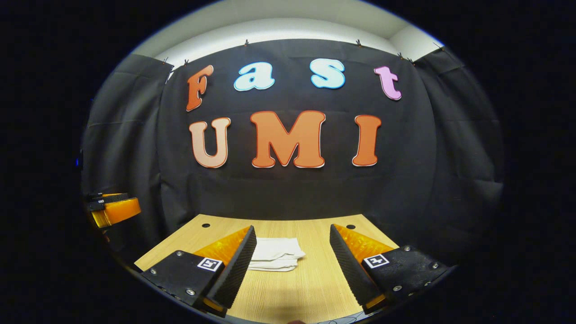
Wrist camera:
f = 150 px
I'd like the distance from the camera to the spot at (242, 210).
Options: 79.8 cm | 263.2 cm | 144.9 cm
79.8 cm
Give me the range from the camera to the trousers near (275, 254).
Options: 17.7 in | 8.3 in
17.7 in
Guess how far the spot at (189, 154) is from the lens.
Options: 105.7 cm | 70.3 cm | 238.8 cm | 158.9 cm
70.3 cm
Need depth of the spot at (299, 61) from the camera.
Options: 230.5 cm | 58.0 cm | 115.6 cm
58.0 cm
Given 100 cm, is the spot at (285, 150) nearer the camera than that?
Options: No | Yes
Yes
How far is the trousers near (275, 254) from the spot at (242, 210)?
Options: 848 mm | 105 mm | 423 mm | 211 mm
423 mm
